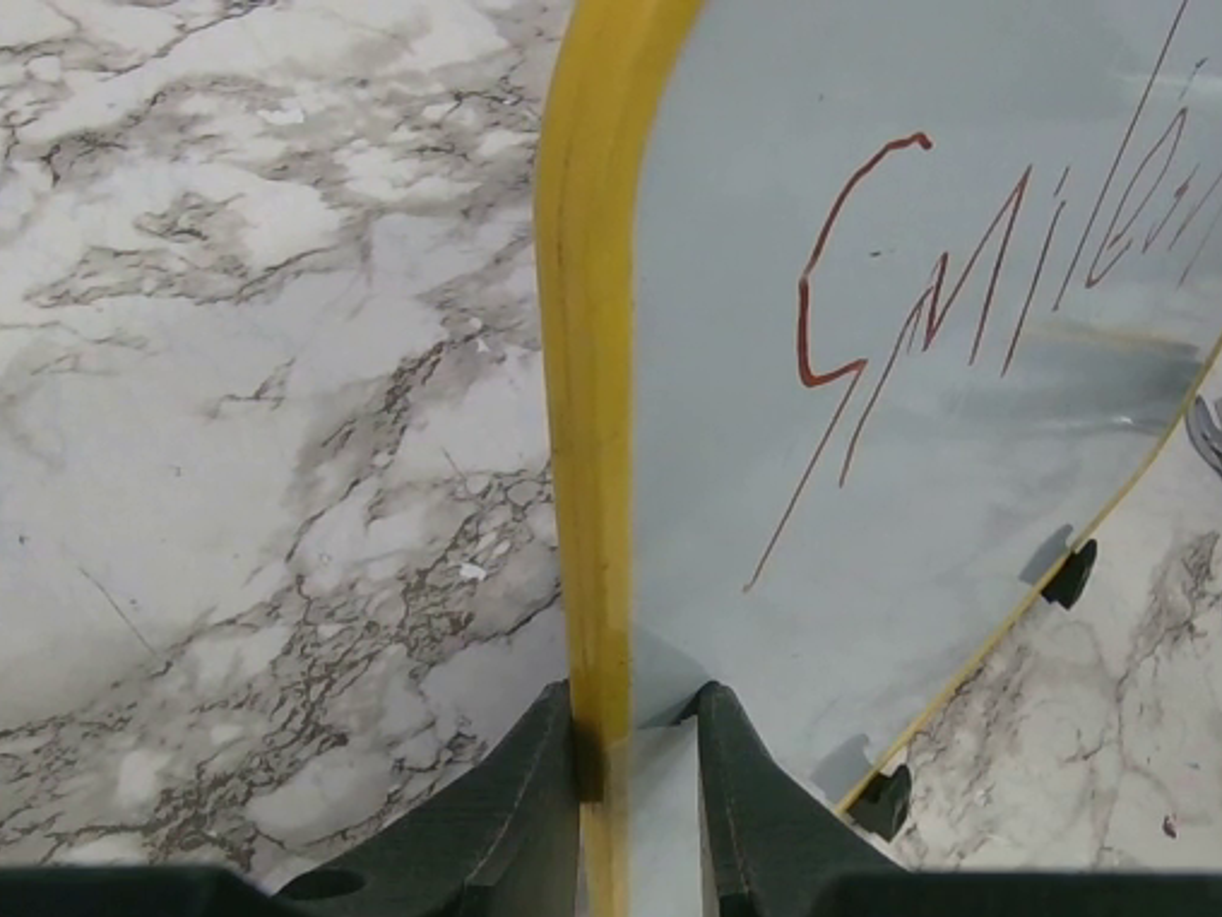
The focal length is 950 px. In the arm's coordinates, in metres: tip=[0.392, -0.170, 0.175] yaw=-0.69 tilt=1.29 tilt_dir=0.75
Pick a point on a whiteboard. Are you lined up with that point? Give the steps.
Whiteboard: at (951, 246)
Where the gripper would land if lowered vertically: (641, 708)
Gap right in the image: about 0.016 m
Gap up in the image: about 0.046 m
Image right, in the arm's axes = (cos(yaw), sin(yaw)) = (cos(-0.69), sin(-0.69)) = (0.771, -0.637)
Image up, in the arm's axes = (-sin(yaw), cos(yaw)) = (0.637, 0.771)
Move = gap right * image right + gap up * image up = 0.016 * (0.771, -0.637) + 0.046 * (0.637, 0.771) = (0.042, 0.025) m
Target = tip + move = (0.392, -0.170) + (0.042, 0.025) = (0.434, -0.145) m
Distance to move = sqrt(0.042^2 + 0.025^2) = 0.049 m
Lined up (within 0.02 m)? 0.049 >= 0.02, so no
